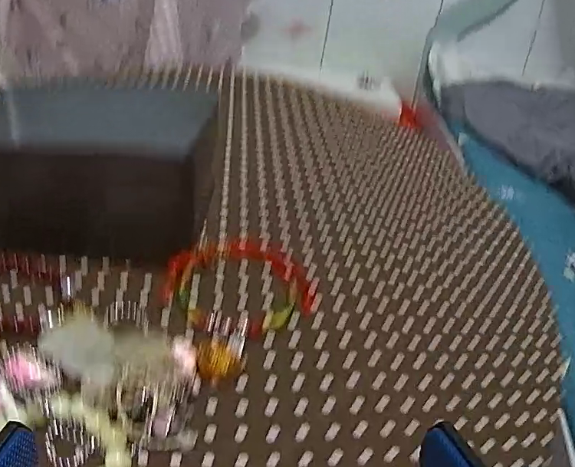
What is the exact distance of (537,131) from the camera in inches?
46.22

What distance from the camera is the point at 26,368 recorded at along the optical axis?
6.57 inches

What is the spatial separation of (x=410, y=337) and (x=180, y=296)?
112 mm

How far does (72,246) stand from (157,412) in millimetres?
107

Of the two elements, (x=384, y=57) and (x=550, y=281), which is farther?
(x=384, y=57)

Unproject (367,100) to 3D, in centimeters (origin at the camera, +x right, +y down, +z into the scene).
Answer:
(26.3, -43.1, 147.7)

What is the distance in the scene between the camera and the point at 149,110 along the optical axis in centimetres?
23.5

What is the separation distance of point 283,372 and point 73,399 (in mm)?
86

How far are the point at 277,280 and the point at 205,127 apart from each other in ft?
0.275

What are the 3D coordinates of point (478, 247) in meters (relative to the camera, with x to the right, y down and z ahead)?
(0.126, 0.006, 0.297)

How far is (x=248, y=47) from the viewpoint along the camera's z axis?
1.684 metres

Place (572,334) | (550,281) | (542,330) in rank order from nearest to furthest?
(542,330), (572,334), (550,281)

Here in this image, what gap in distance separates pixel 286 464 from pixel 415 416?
60mm

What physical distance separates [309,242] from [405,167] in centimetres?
14.7

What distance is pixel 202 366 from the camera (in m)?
0.182

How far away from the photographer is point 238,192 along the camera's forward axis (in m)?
0.302

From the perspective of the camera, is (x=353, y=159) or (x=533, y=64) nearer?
(x=353, y=159)

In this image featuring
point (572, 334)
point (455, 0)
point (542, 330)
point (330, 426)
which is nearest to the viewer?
point (330, 426)

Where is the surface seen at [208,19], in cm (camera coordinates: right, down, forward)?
(-20.8, -62.5, 126.5)

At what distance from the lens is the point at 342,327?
223mm

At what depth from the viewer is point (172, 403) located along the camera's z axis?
160 mm

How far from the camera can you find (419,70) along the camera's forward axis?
1686mm

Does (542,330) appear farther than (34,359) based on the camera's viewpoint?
Yes
